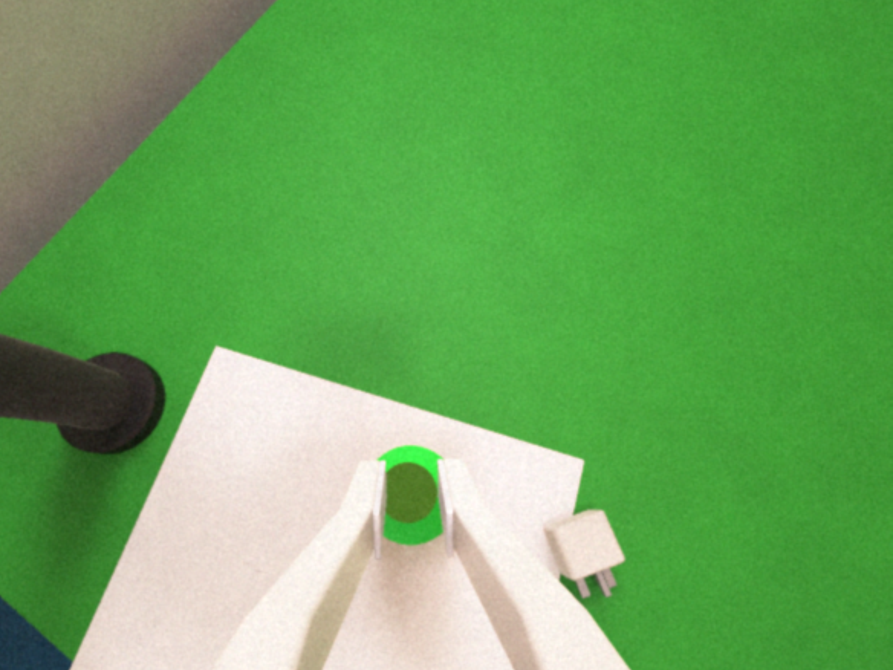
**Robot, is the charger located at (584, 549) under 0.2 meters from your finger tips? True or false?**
false

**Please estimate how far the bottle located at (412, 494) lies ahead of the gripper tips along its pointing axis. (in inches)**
3.5 inches

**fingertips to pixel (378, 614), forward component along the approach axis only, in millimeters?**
203 millimeters

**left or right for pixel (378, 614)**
left

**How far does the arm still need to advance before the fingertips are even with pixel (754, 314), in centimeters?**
30.3 centimeters

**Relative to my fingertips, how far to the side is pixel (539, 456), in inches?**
right by 4.4 inches

